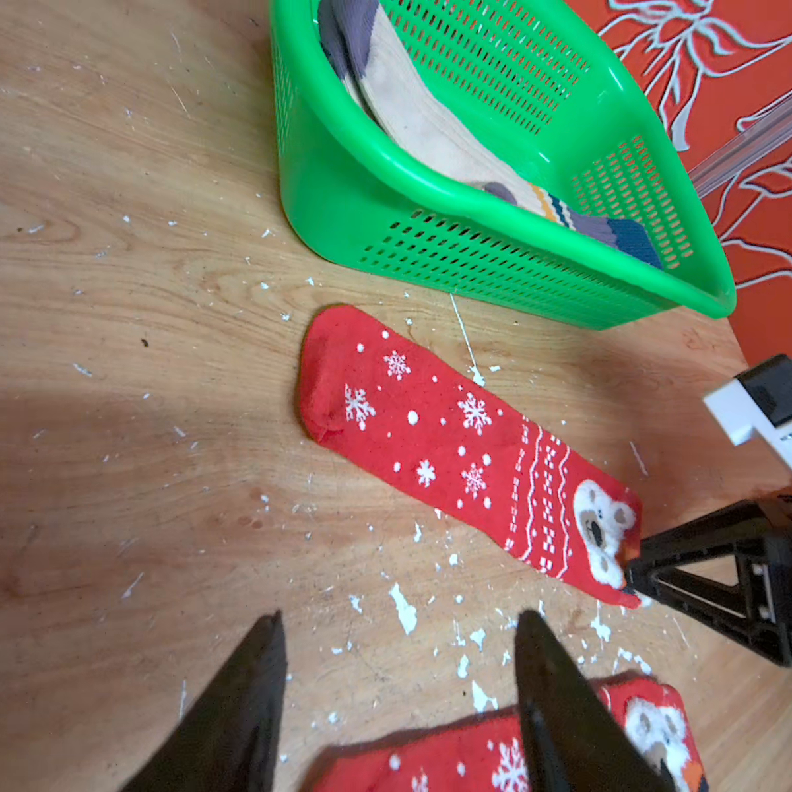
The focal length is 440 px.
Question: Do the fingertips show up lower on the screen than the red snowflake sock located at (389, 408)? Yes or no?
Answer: Yes.

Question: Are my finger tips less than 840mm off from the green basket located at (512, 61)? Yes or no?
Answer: yes

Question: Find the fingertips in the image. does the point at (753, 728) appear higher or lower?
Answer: The point at (753, 728) is lower in the image.

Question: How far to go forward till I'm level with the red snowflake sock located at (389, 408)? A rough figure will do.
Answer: The remaining forward travel before the fingers are even with the red snowflake sock located at (389, 408) is 140mm.

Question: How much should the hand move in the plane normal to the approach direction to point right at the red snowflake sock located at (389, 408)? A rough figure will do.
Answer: The in-plane displacement from the gripper axis to the red snowflake sock located at (389, 408) amounts to 2mm to the left and 28mm down.

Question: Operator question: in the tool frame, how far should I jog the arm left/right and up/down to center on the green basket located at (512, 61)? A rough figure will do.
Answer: The in-plane displacement from the gripper axis to the green basket located at (512, 61) amounts to 100mm to the right and 146mm up.

